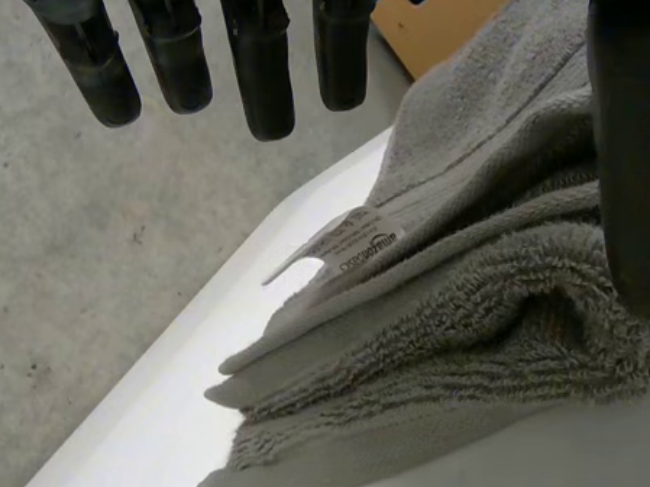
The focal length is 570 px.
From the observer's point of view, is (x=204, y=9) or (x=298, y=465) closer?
(x=298, y=465)

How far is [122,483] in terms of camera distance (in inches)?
13.95

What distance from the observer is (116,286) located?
2.310 feet

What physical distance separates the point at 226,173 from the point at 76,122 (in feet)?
0.72

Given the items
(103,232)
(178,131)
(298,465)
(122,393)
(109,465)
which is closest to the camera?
(298,465)

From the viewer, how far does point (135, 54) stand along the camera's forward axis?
0.85 meters

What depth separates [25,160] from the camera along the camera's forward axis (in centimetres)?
68.8

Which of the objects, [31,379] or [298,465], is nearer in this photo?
[298,465]

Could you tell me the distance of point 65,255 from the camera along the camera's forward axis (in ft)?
2.22

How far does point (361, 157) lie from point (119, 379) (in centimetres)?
39.1

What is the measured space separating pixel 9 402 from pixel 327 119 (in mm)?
719

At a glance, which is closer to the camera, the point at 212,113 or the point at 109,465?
the point at 109,465

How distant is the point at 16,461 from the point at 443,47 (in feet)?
3.43

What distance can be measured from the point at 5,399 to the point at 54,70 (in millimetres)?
418

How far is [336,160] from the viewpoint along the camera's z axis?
1065 mm

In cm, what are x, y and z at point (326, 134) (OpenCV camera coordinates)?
(0.4, -20.3, 107.1)

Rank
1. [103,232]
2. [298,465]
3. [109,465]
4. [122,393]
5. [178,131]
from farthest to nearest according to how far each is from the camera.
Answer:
[178,131] > [103,232] > [122,393] > [109,465] > [298,465]

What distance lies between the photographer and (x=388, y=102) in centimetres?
124.5

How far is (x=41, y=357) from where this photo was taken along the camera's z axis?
0.62m

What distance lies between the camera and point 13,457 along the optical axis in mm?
569

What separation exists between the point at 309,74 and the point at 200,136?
31.7 cm

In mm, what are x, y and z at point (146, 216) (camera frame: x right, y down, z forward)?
(-234, -35, 765)

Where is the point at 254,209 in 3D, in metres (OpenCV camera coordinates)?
(-0.109, -0.052, 0.891)
